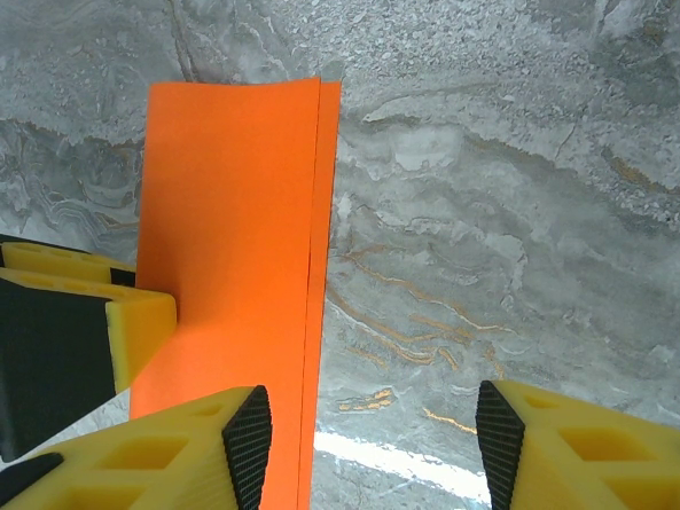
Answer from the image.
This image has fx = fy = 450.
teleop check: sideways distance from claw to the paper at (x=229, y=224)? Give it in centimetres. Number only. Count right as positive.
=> -5.9
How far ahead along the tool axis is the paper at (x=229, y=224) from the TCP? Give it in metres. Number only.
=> 0.102
